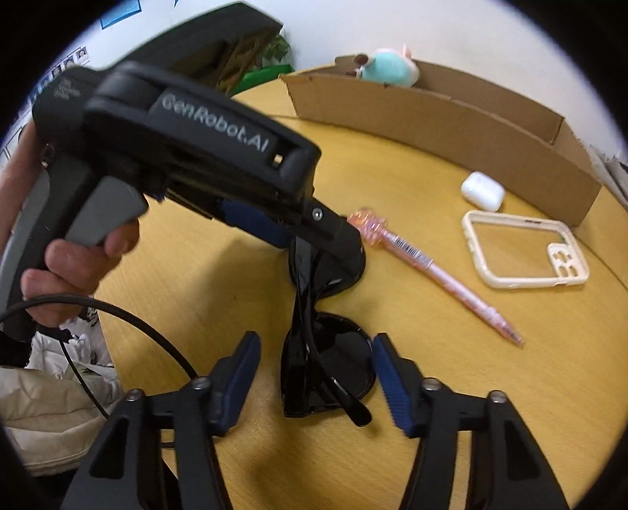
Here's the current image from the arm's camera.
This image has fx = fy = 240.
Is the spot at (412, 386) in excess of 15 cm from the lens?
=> nope
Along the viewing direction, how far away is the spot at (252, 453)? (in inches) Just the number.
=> 4.1
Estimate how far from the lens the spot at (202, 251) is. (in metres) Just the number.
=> 0.193
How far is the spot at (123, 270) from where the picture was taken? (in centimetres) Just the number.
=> 19.6
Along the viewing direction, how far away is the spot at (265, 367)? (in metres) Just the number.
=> 0.134
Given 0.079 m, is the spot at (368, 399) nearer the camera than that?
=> nope
